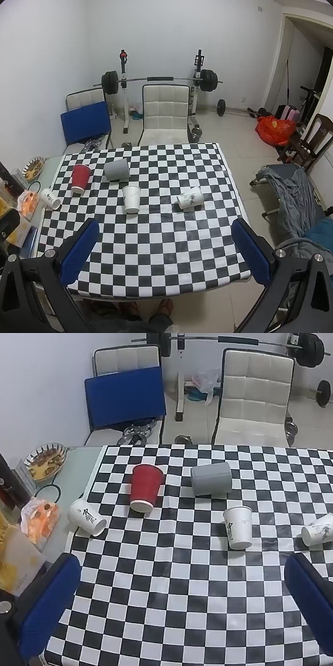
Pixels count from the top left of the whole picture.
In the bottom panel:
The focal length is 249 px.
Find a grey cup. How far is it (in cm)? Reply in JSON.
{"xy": [211, 479], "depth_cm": 67.4}
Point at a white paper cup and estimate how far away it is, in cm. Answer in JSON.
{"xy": [238, 527], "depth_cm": 58.7}
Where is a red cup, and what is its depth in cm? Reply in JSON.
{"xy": [144, 491], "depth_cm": 66.0}
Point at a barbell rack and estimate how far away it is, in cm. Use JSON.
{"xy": [237, 341], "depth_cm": 185.0}
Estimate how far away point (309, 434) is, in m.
2.13
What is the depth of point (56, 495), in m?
0.74
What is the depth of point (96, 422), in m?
1.43
